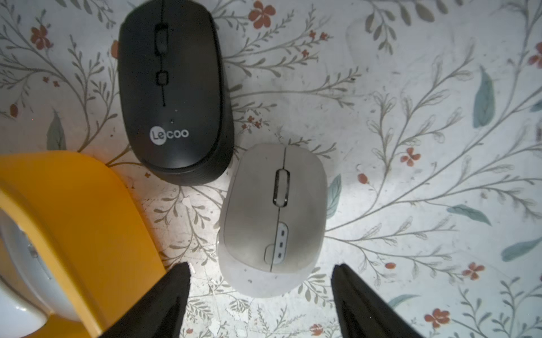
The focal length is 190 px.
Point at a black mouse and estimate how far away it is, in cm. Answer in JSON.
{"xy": [172, 88], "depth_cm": 10.5}
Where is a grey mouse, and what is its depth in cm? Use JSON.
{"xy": [274, 216], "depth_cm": 10.7}
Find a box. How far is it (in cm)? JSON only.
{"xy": [74, 204], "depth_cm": 9.5}
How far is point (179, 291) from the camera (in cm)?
8.6
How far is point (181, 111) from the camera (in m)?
0.106
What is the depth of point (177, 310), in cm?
8.3
